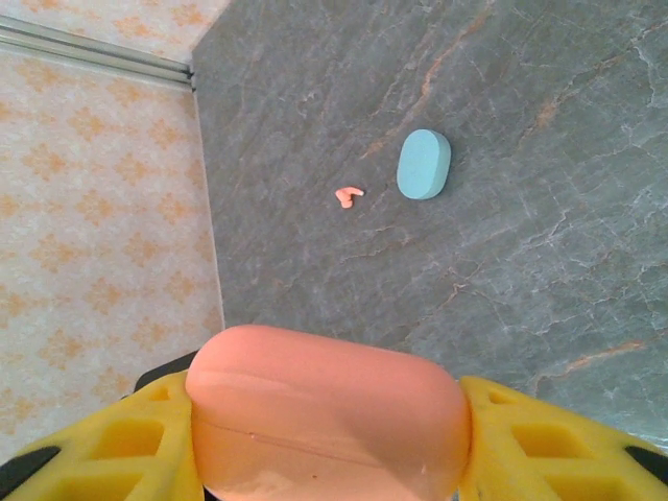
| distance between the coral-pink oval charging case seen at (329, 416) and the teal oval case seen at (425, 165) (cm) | 29.9 |
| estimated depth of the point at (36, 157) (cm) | 61.6 |
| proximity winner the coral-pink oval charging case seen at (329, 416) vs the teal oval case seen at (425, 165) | coral-pink oval charging case |
